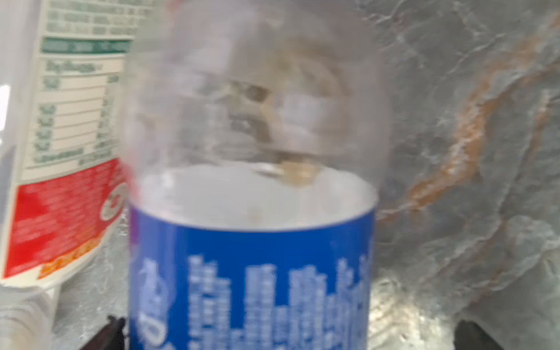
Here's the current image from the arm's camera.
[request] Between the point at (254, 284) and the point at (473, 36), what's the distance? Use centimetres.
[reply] 7.7 cm.
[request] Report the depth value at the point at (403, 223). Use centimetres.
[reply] 11.2 cm.
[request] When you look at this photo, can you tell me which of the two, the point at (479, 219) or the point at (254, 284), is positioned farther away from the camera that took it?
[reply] The point at (479, 219).
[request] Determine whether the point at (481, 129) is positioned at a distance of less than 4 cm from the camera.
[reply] No.
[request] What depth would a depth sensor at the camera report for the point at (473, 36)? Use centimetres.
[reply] 9.3 cm.
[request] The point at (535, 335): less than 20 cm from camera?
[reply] Yes.
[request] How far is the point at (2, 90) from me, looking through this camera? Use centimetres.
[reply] 8.1 cm.
